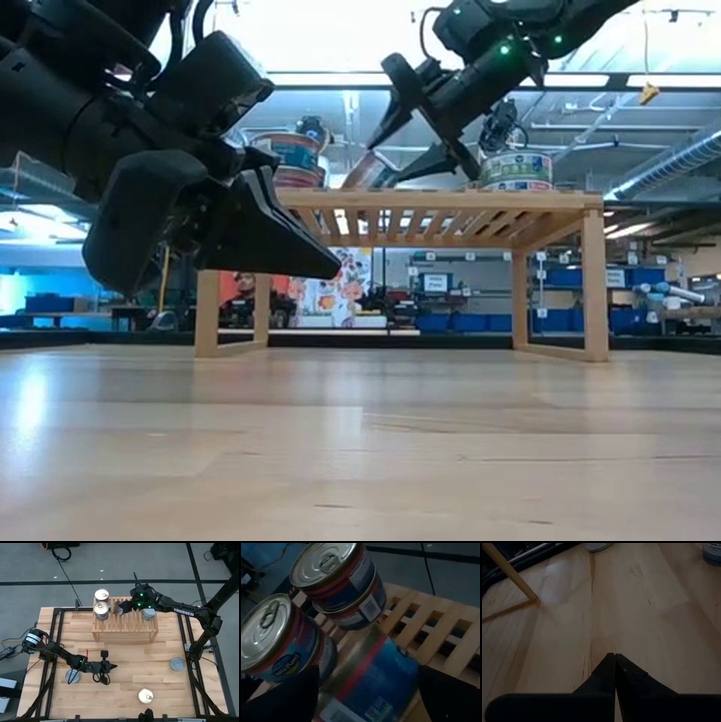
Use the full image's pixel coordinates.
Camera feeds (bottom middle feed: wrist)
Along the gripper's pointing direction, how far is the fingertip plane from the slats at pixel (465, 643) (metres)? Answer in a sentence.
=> Measured along the approach axis, the fingertips are short of the slats at pixel (465, 643) by 0.051 metres.
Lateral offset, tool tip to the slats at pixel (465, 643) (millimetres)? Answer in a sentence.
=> Laterally, the slats at pixel (465, 643) lies away from the gripper tips by 87 millimetres right.
